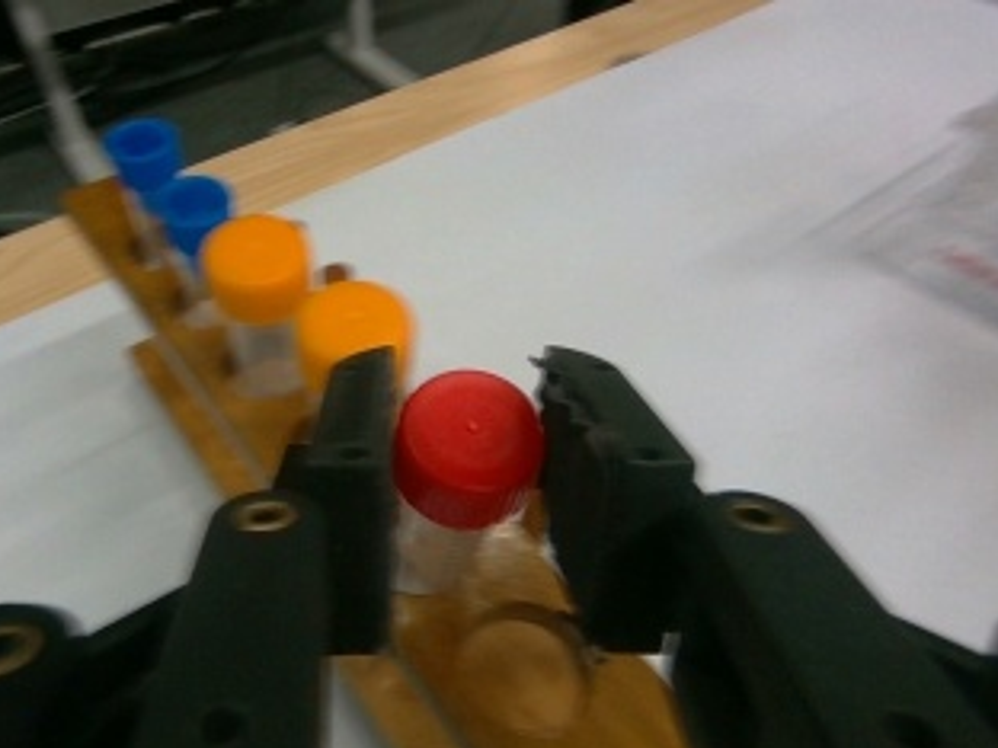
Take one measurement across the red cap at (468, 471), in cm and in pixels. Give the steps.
True span ~ 2.0 cm
Opposite edges: (468, 372), (468, 529)
Span in the image = 529 - 372 = 157 px
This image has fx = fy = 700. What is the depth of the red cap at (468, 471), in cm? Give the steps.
Depth = focal length * true span / span in the image = 700 * 2.0 / 157 = 8.9 cm
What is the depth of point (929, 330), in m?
0.292
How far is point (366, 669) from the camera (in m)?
0.190
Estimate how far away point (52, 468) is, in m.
0.254
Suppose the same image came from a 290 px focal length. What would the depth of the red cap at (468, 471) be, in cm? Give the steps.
Depth = focal length * true span / span in the image = 290 * 2.0 / 157 = 3.7 cm
